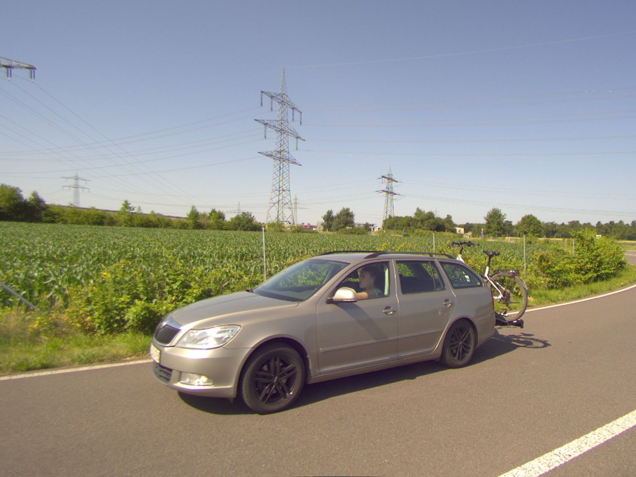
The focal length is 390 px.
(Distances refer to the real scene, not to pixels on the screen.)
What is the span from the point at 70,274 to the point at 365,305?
9.30m

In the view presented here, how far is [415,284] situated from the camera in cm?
503

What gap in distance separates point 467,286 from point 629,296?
32.9 ft

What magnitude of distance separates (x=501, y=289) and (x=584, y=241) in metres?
15.8

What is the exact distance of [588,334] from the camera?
6533 mm

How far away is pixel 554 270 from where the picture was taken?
14061 mm

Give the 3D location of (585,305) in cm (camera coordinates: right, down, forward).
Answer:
(720, 172, 1007)

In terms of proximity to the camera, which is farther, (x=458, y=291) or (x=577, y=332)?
(x=577, y=332)

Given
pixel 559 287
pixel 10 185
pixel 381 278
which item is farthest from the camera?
pixel 10 185

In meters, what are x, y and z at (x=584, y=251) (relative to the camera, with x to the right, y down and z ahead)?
(12.29, 0.57, 17.31)

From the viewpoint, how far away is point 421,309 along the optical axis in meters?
4.56

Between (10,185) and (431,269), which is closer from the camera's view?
(431,269)

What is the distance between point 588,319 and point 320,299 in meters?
7.13

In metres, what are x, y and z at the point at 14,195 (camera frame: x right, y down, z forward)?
(-60.52, -8.30, 82.43)

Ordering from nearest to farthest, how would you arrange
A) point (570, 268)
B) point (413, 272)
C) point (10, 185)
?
point (413, 272), point (570, 268), point (10, 185)

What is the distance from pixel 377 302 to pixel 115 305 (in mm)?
4732

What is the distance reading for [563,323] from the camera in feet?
24.9

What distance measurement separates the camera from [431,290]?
4.73 m

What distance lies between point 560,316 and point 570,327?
60.2 inches

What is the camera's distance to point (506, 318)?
17.9 feet

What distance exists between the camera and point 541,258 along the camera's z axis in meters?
14.4

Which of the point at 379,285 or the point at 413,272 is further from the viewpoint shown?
the point at 413,272

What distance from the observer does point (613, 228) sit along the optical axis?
3012cm
